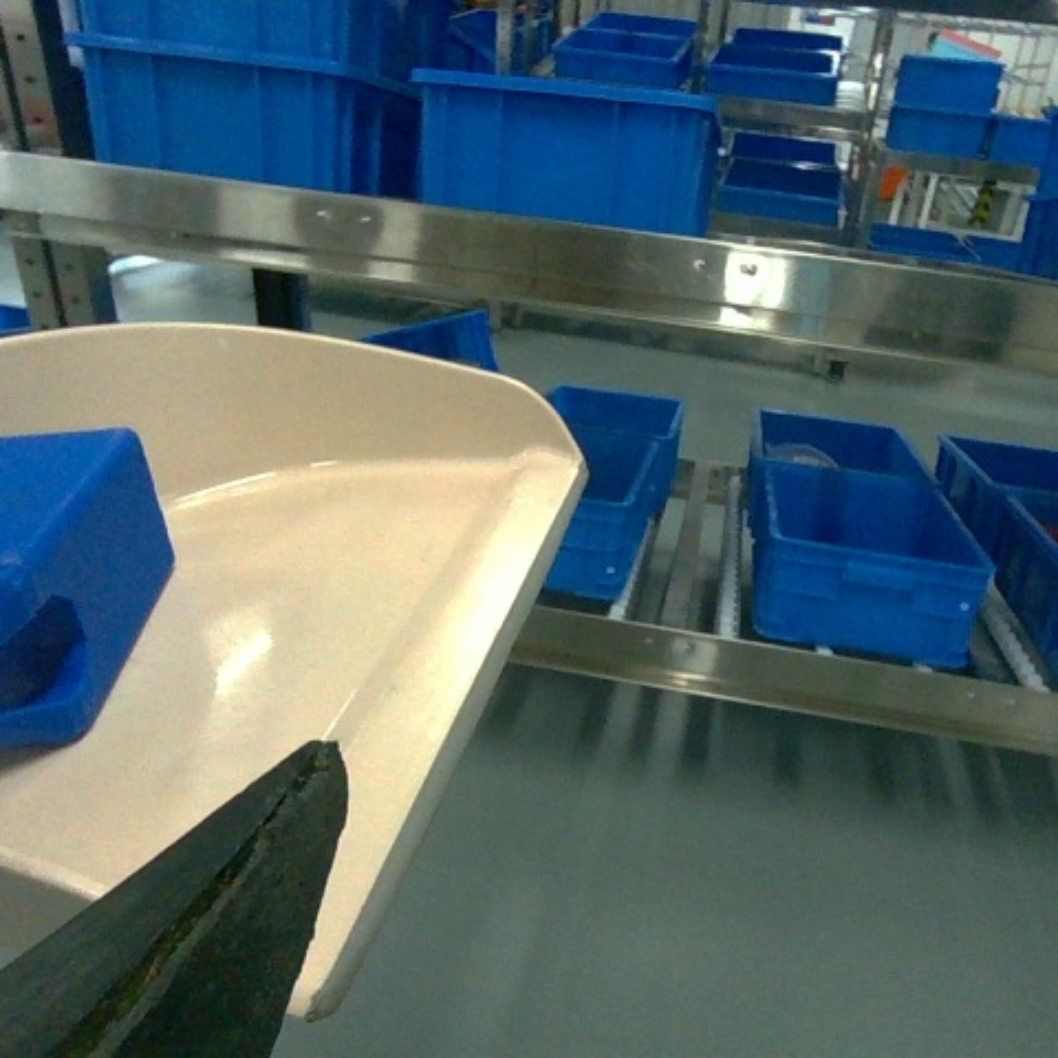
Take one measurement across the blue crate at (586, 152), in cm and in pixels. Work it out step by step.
Real size ≈ 35.3 cm
Opposite edges: (424, 133), (713, 167)
Apparent size = √((713 − 424)² + (167 − 133)²) = 291 px
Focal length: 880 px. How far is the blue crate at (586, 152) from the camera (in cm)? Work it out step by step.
Distance = focal length × real size ÷ apparent size = 880 × 35.3 ÷ 291 = 106.7 cm
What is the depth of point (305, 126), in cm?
109.3
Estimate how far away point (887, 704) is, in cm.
129.0
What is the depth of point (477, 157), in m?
1.068
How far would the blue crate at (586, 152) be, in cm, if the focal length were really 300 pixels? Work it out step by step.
Distance = focal length × real size ÷ apparent size = 300 × 35.3 ÷ 291 = 36.4 cm
